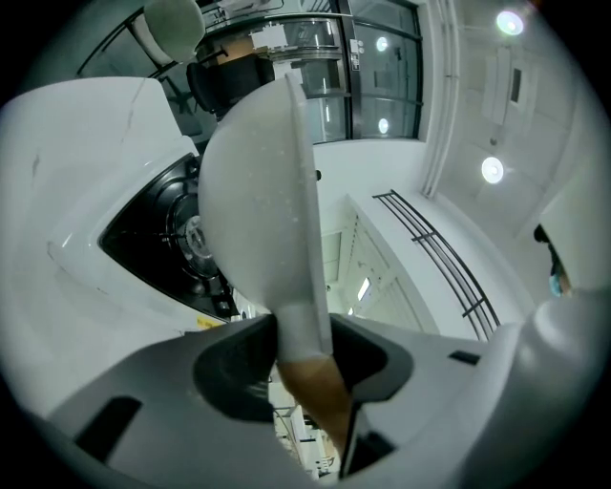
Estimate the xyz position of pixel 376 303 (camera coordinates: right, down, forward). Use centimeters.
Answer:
(180.4, 148.8, 320.8)

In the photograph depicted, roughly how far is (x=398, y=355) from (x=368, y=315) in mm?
4672

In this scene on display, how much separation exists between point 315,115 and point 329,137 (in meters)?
0.503

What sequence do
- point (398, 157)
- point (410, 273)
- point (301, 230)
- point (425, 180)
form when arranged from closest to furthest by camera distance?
point (301, 230) → point (410, 273) → point (398, 157) → point (425, 180)

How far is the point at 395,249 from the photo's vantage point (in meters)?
1.965

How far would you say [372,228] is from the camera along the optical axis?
8.080ft

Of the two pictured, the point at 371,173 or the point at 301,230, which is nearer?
the point at 301,230

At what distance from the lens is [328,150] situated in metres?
2.392

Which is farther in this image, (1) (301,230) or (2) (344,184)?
(2) (344,184)

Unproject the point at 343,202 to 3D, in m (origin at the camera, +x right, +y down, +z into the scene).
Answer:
(0.918, -0.951, 3.238)

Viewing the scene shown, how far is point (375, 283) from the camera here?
10.196 feet

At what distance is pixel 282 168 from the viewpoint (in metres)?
0.067

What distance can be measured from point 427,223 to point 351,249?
233.3 centimetres

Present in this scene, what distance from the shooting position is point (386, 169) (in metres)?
2.756

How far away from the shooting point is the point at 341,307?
5813 mm

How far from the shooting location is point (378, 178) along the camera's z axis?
9.486 ft

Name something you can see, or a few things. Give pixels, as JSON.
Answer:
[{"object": "bowl", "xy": [253, 210]}, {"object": "black-topped stove", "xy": [153, 229]}]

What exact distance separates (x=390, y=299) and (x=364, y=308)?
5.884ft
